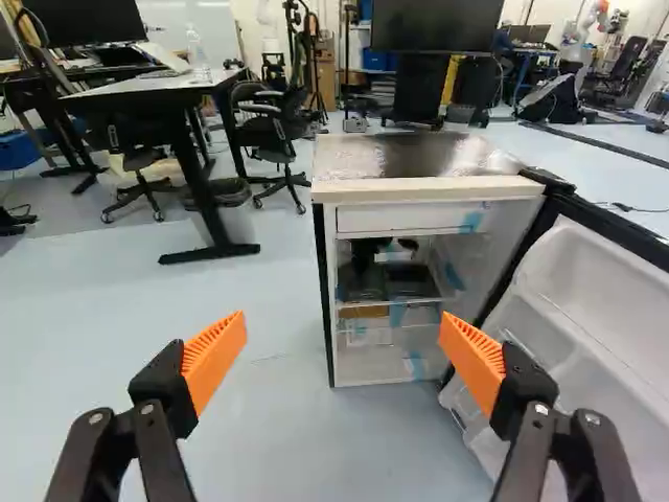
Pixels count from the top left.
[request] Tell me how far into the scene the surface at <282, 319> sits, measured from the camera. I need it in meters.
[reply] 1.172 meters
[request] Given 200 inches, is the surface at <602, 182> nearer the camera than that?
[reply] yep
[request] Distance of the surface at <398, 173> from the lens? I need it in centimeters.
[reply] 48.1 centimeters
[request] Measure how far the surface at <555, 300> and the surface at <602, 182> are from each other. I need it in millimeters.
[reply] 3140 millimeters
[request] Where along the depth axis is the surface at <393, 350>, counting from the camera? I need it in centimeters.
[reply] 102.1 centimeters
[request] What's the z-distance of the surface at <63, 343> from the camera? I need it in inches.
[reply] 41.6 inches
